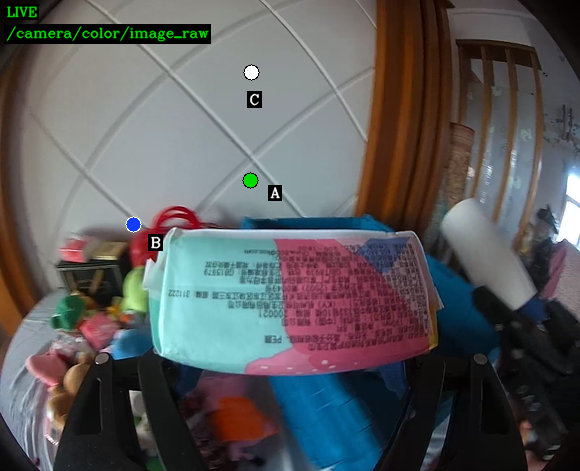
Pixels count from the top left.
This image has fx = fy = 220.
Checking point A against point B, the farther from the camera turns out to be point A.
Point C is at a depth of sixty centimetres.
